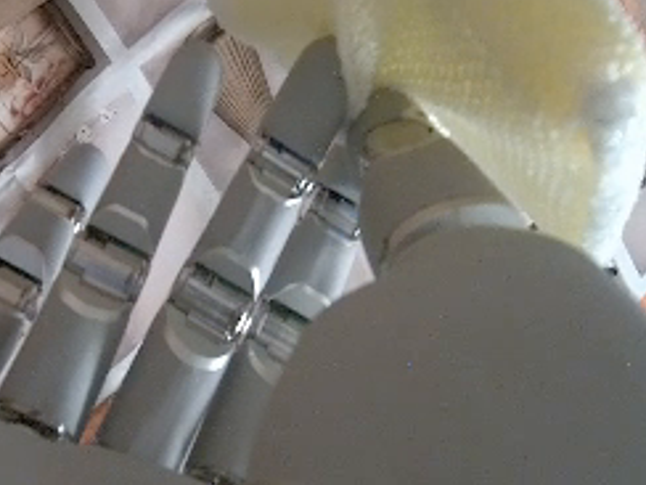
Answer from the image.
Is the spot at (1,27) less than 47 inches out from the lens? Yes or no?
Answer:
Yes.
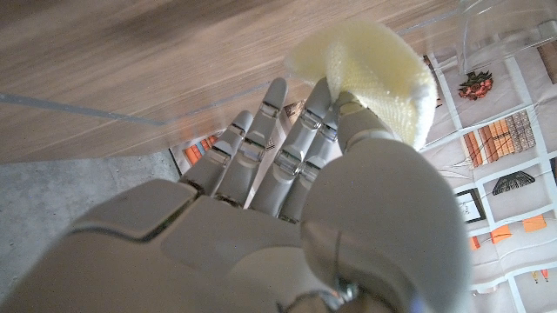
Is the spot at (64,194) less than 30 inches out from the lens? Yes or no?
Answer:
Yes.
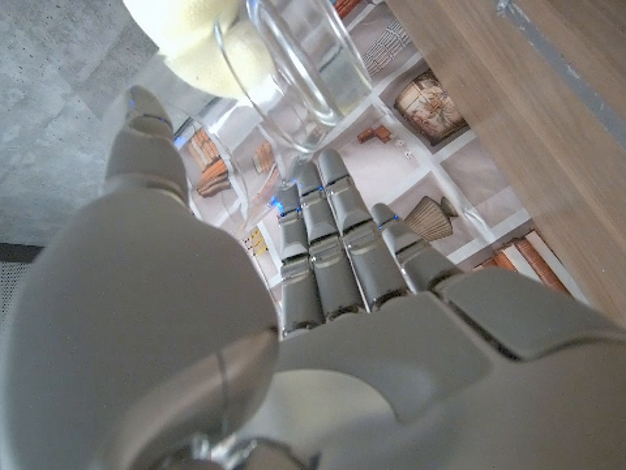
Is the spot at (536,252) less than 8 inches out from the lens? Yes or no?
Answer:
No.
